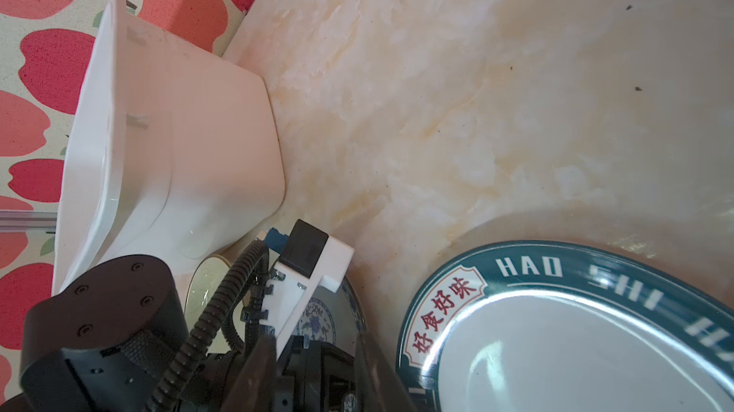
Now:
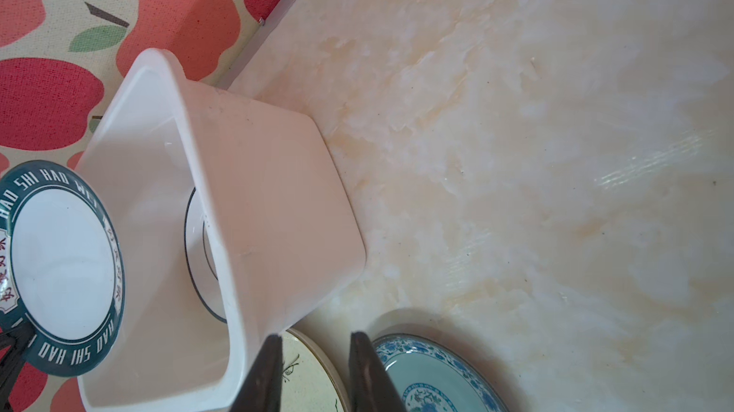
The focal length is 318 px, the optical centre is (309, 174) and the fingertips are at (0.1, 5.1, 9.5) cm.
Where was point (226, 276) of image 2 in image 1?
[110, 128]
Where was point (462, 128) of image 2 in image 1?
[353, 63]
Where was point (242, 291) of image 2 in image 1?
[118, 141]
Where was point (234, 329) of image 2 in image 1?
[106, 167]
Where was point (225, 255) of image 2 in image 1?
[112, 110]
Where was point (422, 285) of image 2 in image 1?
[319, 207]
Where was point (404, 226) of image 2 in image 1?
[312, 157]
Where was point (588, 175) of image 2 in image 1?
[430, 82]
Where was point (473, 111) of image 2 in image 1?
[361, 47]
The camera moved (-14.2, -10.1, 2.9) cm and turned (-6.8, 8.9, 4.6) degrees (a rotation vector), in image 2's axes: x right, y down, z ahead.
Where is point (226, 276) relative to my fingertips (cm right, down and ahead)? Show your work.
Same point in image 1: (110, 128)
Lens distortion: small
Corrected for the turn = (110, 128) rotated by (6.8, -8.9, -4.6) degrees = (22, 101)
Shift in x = 22 - 226 = -204 px
Pixels from centre = 22 - 309 = -287 px
Depth = (focal length · move right - pixels from centre · move ahead) / shift = (318 · (-14.2) - (-287) · 2.9) / (-204) = (-4515.6 - (-832.3)) / (-204) = -3683.3 / (-204) = 18.1 cm
Right of the camera ≈ -4.8 cm
Down from the camera ≈ 5.4 cm
From the fingertips = (right, down, depth) - fingertips = (-4.8, 5.4, 18.1) - (0.1, 5.1, 9.5) = (-4.9, 0.3, 8.6) cm
Between the fingers? no
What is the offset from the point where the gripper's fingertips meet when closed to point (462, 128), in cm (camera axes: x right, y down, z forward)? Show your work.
Same point in image 1: (353, 63)
Lens distortion: small
Corrected for the turn = (353, 63) rotated by (6.8, -8.9, -4.6) degrees = (293, 18)
Shift in x = 293 - 462 = -169 px
Pixels from centre = 293 - 309 = -16 px
Depth = (focal length · move right - pixels from centre · move ahead) / shift = (318 · (-14.2) - (-16) · 2.9) / (-169) = (-4515.6 - (-46.4)) / (-169) = -4469.2 / (-169) = 26.4 cm
Right of the camera ≈ 12.6 cm
Down from the camera ≈ -3.6 cm
From the fingertips = (right, down, depth) - fingertips = (12.6, -3.6, 26.4) - (0.1, 5.1, 9.5) = (12.5, -8.7, 16.9) cm
Between the fingers? no
